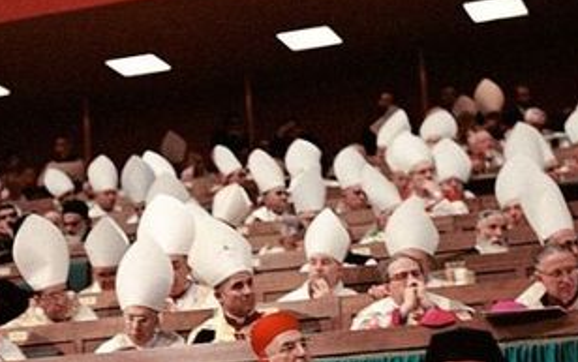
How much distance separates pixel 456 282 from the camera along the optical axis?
889 centimetres

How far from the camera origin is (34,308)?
953 centimetres

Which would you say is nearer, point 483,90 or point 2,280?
point 2,280

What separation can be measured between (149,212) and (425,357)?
113 inches

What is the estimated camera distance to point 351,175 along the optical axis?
12.1 meters

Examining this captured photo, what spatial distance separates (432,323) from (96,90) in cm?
957

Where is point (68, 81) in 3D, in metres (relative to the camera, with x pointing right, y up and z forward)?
(-1.96, 0.88, 16.26)

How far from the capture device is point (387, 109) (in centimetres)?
1477

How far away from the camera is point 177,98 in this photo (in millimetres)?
16940

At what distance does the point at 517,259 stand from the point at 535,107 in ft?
19.2

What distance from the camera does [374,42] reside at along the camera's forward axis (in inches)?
613

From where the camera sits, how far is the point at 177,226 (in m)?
9.58

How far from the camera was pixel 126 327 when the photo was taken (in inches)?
329

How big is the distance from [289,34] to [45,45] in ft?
6.60

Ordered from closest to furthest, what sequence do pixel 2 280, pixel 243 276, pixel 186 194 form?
pixel 243 276
pixel 2 280
pixel 186 194

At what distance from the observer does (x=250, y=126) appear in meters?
16.6

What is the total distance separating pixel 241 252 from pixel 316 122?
8115 millimetres

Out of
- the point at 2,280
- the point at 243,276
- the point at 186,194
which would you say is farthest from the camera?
the point at 186,194

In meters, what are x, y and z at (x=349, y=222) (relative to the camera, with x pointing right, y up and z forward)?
(0.37, -0.25, 11.32)

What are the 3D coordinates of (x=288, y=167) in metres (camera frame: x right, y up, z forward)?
(-0.01, 0.09, 13.22)

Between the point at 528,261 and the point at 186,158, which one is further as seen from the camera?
the point at 186,158

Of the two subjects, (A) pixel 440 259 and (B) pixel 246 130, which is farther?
(B) pixel 246 130

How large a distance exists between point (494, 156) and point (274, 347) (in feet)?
19.1
